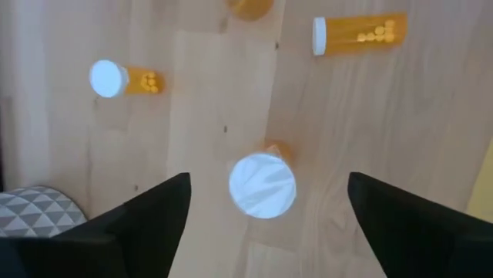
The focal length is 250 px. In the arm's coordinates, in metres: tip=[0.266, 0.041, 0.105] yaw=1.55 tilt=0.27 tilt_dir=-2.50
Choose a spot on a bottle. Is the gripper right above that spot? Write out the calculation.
Bottle: pixel (347, 35)
Spot straight below the gripper: (278, 161)
Offset right in the picture: about 0.047 m
Offset up in the picture: about 0.086 m
Picture right, in the arm's axes = (cos(yaw), sin(yaw)) = (cos(1.55), sin(1.55)) = (0.021, 1.000)
Picture up, in the arm's axes = (-sin(yaw), cos(yaw)) = (-1.000, 0.021)
Move = offset right * picture right + offset up * picture up = 0.047 * (0.021, 1.000) + 0.086 * (-1.000, 0.021) = (-0.085, 0.049) m
Goal = tip + move = (0.266, 0.041) + (-0.085, 0.049) = (0.181, 0.090) m
Length of the move = sqrt((-0.085)^2 + 0.049^2) = 0.098 m
Lined up (within 0.02 m)? 0.098 >= 0.02, so no
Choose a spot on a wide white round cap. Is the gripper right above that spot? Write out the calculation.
Wide white round cap: pixel (319, 35)
Spot straight below the gripper: (278, 161)
Offset right in the picture: about 0.026 m
Offset up in the picture: about 0.085 m
Picture right, in the arm's axes = (cos(yaw), sin(yaw)) = (cos(1.55), sin(1.55)) = (0.021, 1.000)
Picture up, in the arm's axes = (-sin(yaw), cos(yaw)) = (-1.000, 0.021)
Move = offset right * picture right + offset up * picture up = 0.026 * (0.021, 1.000) + 0.085 * (-1.000, 0.021) = (-0.084, 0.028) m
Goal = tip + move = (0.266, 0.041) + (-0.084, 0.028) = (0.182, 0.069) m
Length of the move = sqrt((-0.084)^2 + 0.028^2) = 0.089 m
Lined up (within 0.02 m)? 0.089 >= 0.02, so no
